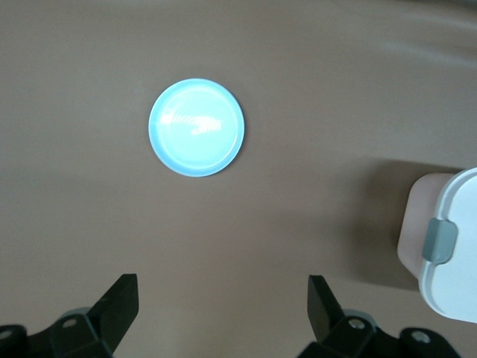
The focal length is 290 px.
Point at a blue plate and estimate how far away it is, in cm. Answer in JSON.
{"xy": [196, 127], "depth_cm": 56.4}
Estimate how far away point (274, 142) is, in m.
0.57
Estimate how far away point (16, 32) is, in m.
0.57
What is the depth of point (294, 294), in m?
0.60
